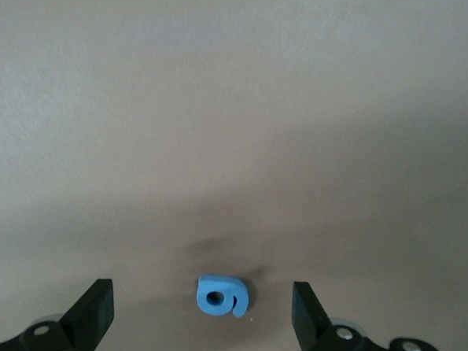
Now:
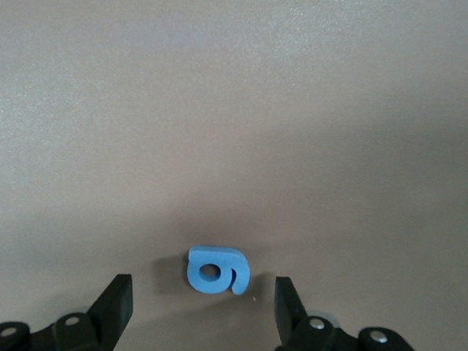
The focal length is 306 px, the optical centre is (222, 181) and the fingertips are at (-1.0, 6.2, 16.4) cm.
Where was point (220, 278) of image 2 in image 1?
[223, 303]
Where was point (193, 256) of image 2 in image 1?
[202, 284]
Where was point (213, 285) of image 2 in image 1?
[217, 309]
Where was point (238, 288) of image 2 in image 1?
[238, 311]
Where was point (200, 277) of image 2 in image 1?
[206, 301]
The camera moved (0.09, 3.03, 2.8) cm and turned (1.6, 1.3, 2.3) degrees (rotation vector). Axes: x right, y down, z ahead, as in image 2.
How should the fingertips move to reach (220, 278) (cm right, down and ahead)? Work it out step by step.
In image 1: (223, 303)
Lens distortion: small
With the camera's turn undone = (223, 303) rotated by (-1.6, -1.3, -2.3) degrees = (221, 313)
Shift in y = 313 - 278 = 35 px
Pixels from centre = 313 - 181 = 132 px
Depth = (focal length · move down - pixels from centre · move ahead) / shift = (306 · 3.03 - 132 · 2.8) / 35 = (927.18 - 369.6) / 35 = 557.58 / 35 = 15.9 cm
Right of the camera = (x - centre x) · depth / focal length = (220 - 222) · 15.9 / 306 = -0.1 cm
Down from the camera = (y - centre y) · depth / focal length = (278 - 181) · 15.9 / 306 = 5.0 cm
From the fingertips = (right, down, depth) - fingertips = (-0.1, 5.0, 15.9) - (-1.0, 6.2, 16.4) = (0.9, -1.2, -0.5) cm
Is that point where the fingertips would close? maybe
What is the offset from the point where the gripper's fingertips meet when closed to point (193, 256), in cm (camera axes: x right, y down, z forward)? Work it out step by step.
In image 1: (202, 284)
Lens distortion: small
With the camera's turn undone = (202, 284) rotated by (-1.6, -1.3, -2.3) degrees = (199, 295)
Shift in y = 295 - 256 = 39 px
Pixels from centre = 295 - 181 = 114 px
Depth = (focal length · move down - pixels from centre · move ahead) / shift = (306 · 3.03 - 114 · 2.8) / 39 = (927.18 - 319.2) / 39 = 607.98 / 39 = 15.6 cm
Right of the camera = (x - centre x) · depth / focal length = (193 - 222) · 15.6 / 306 = -1.5 cm
Down from the camera = (y - centre y) · depth / focal length = (256 - 181) · 15.6 / 306 = 3.8 cm
From the fingertips = (right, down, depth) - fingertips = (-1.5, 3.8, 15.6) - (-1.0, 6.2, 16.4) = (-0.5, -2.4, -0.8) cm
Is that point where the fingertips would close? no
